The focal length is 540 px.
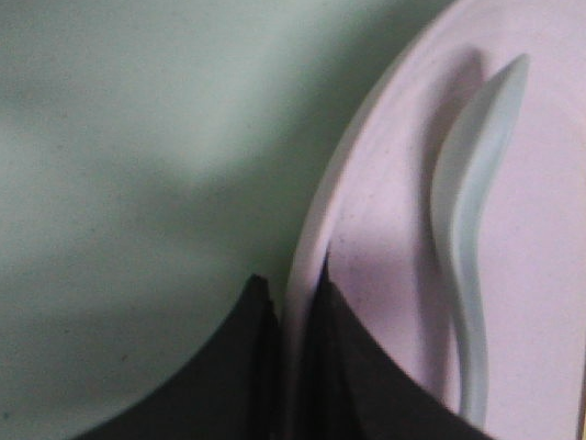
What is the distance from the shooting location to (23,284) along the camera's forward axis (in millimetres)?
118

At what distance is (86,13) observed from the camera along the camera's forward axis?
0.391 ft

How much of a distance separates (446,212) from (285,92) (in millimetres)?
60

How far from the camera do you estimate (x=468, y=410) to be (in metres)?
0.180

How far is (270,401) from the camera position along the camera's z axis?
0.110 metres

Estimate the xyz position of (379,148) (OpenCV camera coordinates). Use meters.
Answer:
(0.024, -0.020, 0.152)

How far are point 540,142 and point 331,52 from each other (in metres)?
0.090

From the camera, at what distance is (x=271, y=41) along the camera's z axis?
14.4cm

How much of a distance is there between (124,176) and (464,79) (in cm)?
10.7

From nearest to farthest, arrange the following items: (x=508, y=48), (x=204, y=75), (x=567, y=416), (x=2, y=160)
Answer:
(x=2, y=160) < (x=204, y=75) < (x=508, y=48) < (x=567, y=416)

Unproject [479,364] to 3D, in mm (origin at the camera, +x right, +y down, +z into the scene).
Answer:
(62, 48, 181)

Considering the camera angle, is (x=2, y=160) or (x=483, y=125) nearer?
(x=2, y=160)

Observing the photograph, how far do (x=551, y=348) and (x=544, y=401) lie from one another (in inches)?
0.78

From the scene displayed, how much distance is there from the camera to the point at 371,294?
0.515 feet

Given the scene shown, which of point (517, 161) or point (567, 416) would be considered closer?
point (517, 161)

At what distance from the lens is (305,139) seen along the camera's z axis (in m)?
0.152

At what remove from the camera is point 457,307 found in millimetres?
174

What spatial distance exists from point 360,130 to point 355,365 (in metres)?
0.067

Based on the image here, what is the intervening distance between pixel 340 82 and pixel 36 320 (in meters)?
0.101

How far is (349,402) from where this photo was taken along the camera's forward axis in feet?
0.253

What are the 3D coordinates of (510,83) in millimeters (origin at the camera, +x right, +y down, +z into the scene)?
(64, -40, 156)

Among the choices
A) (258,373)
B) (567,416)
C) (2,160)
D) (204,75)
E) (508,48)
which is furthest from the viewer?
(567,416)

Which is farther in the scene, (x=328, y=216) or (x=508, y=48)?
(x=508, y=48)
